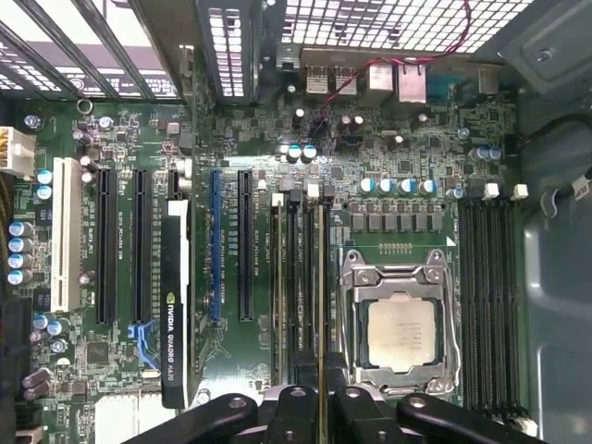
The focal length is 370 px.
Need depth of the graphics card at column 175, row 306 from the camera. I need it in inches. ~6.0 in
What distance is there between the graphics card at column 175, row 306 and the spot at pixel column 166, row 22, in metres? ~0.115 m
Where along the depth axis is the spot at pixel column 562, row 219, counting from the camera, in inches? ~8.8 in
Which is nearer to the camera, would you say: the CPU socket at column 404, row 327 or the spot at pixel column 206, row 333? the spot at pixel column 206, row 333
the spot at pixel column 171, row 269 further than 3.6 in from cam yes
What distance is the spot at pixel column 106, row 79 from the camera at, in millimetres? ~196 mm
